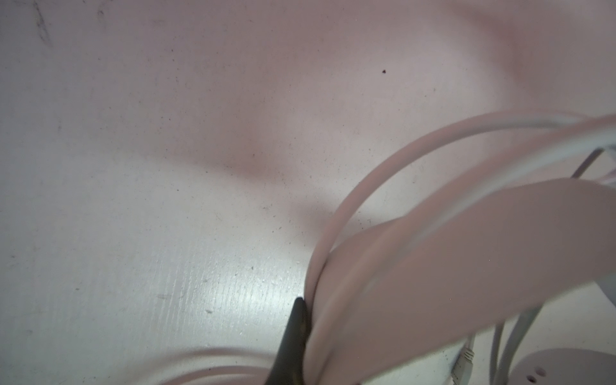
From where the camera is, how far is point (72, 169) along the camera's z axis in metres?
0.115

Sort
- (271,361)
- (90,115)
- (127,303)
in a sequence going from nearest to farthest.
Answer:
(90,115) < (127,303) < (271,361)

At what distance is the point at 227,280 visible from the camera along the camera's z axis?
14.8 centimetres

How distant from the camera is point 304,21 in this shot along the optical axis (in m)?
0.129

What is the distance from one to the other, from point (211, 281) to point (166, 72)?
0.122 meters

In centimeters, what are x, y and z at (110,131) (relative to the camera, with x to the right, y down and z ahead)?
(-10.7, -2.9, 11.6)

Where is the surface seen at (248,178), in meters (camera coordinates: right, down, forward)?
(-0.039, -0.006, 0.138)

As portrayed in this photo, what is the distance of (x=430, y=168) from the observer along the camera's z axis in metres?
0.170

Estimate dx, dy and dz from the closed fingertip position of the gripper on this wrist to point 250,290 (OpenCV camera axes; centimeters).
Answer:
(-4.1, 1.6, 5.9)

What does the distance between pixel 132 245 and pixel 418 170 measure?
0.200 m

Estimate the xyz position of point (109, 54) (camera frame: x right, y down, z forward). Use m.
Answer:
(-0.103, -0.064, 0.110)

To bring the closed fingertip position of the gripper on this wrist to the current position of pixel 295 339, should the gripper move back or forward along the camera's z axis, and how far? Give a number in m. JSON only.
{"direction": "back", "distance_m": 0.025}

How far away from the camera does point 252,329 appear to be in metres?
0.159

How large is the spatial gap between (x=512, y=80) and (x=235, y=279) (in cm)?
25.7

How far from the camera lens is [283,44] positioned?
0.421ft

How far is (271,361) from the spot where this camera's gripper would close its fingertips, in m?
0.110

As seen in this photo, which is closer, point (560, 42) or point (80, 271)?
point (80, 271)

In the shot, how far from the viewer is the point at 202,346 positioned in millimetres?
152

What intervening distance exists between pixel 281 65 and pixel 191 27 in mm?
50

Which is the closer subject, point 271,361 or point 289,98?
point 289,98

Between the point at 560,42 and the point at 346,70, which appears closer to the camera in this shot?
the point at 346,70

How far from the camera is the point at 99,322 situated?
133mm

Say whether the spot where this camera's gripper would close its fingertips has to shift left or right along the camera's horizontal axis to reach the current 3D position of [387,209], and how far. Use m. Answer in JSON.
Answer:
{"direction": "right", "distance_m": 0.061}

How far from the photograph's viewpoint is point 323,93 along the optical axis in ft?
0.457

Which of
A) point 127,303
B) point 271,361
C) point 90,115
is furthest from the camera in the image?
point 271,361

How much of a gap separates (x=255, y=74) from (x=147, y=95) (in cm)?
5.9

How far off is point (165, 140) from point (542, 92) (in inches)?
11.46
